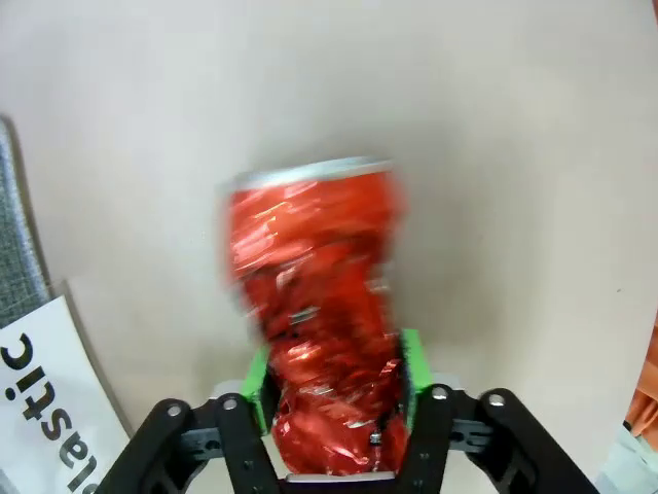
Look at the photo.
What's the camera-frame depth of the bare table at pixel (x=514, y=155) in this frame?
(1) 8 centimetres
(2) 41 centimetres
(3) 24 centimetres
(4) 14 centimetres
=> (4) 14 centimetres
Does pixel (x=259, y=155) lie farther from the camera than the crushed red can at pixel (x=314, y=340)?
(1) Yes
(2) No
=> (1) Yes
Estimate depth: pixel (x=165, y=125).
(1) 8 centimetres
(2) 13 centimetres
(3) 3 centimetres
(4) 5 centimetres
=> (2) 13 centimetres
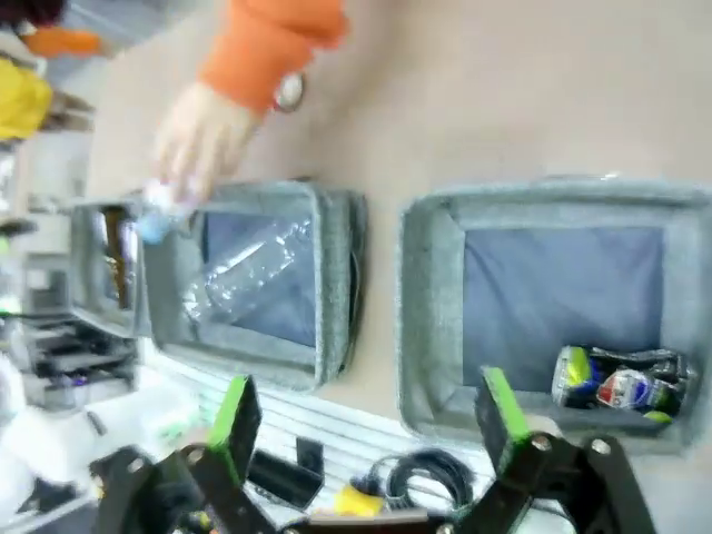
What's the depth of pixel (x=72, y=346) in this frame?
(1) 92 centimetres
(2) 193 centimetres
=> (2) 193 centimetres
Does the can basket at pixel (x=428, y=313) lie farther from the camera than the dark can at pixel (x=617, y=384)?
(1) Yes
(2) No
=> (1) Yes
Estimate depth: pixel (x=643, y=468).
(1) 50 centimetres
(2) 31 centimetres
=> (2) 31 centimetres
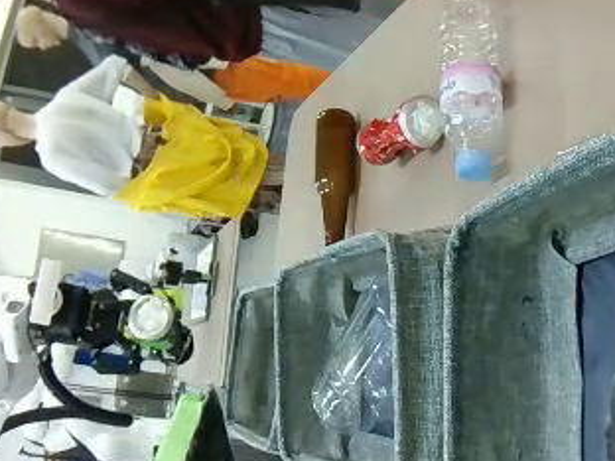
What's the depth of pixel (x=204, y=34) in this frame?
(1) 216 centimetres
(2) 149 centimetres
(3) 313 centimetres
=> (1) 216 centimetres
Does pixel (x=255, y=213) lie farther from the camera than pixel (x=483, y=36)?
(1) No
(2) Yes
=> (2) Yes
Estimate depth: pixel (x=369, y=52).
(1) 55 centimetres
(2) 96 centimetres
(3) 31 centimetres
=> (2) 96 centimetres
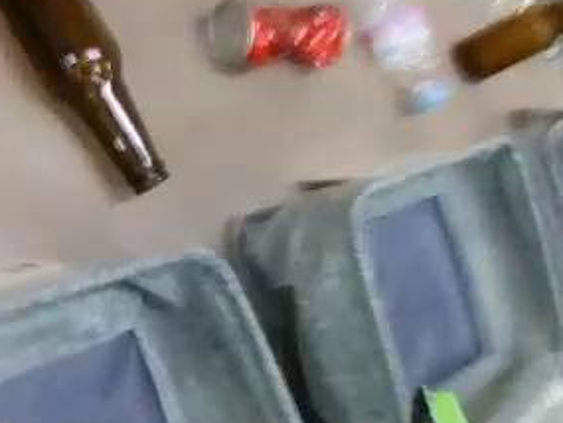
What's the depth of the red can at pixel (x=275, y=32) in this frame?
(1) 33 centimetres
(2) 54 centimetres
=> (2) 54 centimetres
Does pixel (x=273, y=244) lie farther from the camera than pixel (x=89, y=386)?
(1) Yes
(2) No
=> (1) Yes
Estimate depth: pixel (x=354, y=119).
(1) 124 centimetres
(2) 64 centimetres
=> (2) 64 centimetres
